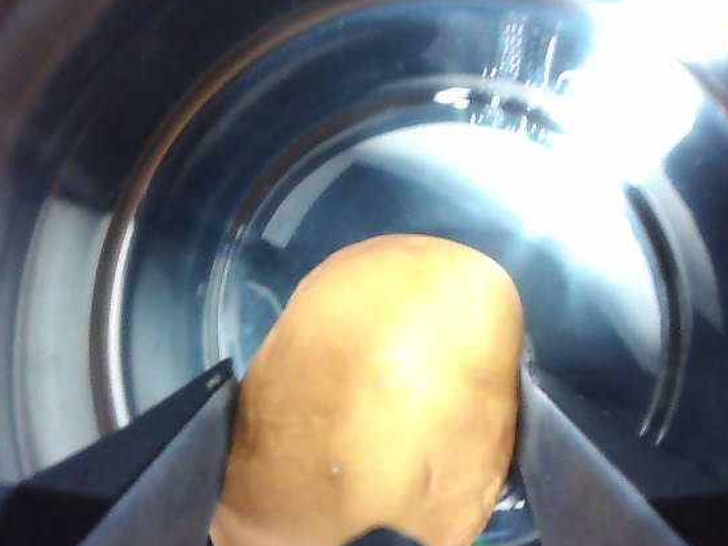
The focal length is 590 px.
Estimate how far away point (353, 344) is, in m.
0.108
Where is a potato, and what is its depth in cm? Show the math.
Location: (377, 419)
Endpoints: (352, 538), (415, 235)
Size in pixels = sqrt((415 - 352)**2 + (538 - 235)**2) = 309 px
Physical size ~ 5.8 cm
Distance = focal length * physical size / size in pixels = 590 * 5.8 / 309 = 11.1 cm
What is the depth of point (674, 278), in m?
0.155
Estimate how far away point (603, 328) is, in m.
0.161
